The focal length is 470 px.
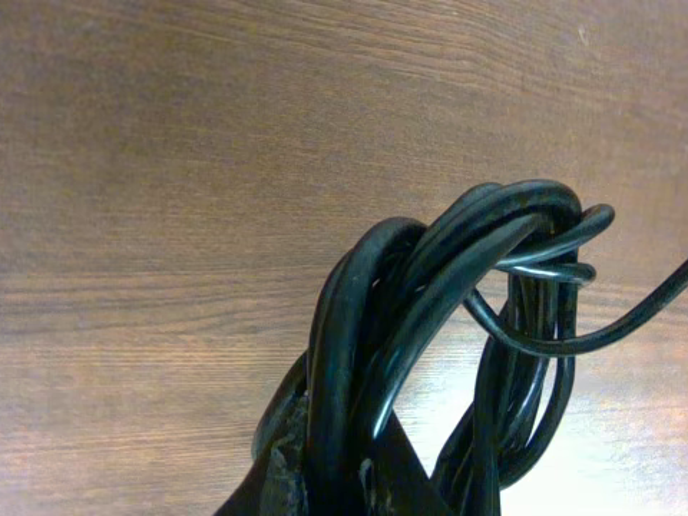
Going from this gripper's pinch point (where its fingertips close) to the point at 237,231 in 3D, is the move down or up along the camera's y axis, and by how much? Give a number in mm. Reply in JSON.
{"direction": "up", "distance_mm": 49}

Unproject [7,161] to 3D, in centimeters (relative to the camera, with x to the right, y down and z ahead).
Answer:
(-17.0, -4.9, 23.5)

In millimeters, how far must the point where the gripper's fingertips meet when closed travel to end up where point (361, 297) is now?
28

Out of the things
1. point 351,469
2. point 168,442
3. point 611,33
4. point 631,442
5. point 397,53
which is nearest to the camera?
point 351,469

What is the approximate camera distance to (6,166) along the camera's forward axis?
0.235 m

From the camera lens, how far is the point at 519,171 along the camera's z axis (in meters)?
0.336

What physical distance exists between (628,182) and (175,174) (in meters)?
0.341

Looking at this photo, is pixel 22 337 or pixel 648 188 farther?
pixel 648 188

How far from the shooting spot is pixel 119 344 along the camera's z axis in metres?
0.255

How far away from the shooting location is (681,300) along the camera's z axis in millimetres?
393

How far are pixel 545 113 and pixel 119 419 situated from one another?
0.346 metres

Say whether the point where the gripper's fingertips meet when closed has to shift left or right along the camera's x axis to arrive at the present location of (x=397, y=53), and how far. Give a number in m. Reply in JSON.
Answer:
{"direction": "right", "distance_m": 0.035}

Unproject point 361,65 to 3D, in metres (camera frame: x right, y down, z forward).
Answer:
(0.011, -0.122, 0.294)

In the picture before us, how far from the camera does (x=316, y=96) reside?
0.285 metres

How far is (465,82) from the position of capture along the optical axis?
0.318 m

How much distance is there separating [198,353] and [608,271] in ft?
1.029

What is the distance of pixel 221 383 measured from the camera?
0.896 feet

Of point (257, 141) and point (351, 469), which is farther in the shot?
point (257, 141)

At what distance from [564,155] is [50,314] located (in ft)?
1.157

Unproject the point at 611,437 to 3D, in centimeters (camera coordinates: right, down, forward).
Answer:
(21.9, 14.7, 37.4)

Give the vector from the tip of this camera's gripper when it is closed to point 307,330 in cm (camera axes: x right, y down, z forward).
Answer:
(-2.3, 1.1, 19.3)

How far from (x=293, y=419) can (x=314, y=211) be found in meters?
0.214

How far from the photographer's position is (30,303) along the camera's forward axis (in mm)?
240

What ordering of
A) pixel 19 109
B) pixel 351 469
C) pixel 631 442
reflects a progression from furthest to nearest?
pixel 631 442 → pixel 19 109 → pixel 351 469

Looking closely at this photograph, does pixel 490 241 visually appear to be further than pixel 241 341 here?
No

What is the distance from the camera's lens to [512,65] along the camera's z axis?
33.0cm
